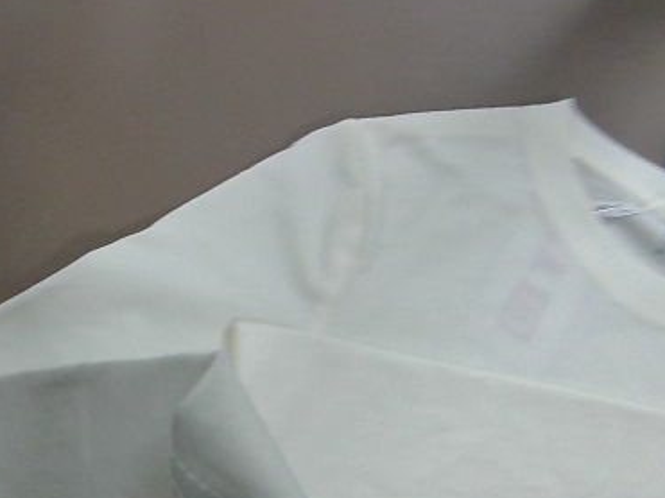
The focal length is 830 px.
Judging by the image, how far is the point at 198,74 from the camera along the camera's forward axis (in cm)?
41.5

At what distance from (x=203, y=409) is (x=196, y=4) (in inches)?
10.52

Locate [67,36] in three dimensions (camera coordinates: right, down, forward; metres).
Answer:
(-0.131, -0.105, 0.399)

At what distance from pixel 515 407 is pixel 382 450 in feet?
0.238

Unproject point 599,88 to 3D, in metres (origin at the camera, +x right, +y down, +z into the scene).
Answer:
(0.153, -0.093, 0.486)

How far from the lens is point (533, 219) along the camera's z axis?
1.486 ft

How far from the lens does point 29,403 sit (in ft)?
1.107

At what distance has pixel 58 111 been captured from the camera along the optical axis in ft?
1.277

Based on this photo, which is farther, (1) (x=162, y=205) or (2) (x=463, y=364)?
(2) (x=463, y=364)

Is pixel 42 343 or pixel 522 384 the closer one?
pixel 42 343

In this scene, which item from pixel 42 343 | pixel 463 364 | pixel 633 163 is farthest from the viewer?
pixel 633 163

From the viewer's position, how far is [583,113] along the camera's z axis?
1.571 ft

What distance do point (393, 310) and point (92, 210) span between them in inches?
6.04

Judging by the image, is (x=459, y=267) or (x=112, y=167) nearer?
(x=112, y=167)

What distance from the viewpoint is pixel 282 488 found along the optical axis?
0.669 feet

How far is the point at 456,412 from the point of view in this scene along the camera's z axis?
413mm

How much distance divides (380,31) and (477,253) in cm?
13.1

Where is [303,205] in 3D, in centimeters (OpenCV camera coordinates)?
(-1.4, -2.2, 41.5)

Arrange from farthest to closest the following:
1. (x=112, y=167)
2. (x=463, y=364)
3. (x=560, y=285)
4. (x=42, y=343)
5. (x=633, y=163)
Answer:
(x=633, y=163), (x=560, y=285), (x=463, y=364), (x=112, y=167), (x=42, y=343)

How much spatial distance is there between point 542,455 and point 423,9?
243mm

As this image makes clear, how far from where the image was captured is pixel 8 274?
365 millimetres

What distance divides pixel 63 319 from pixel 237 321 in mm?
79

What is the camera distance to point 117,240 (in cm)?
38.4
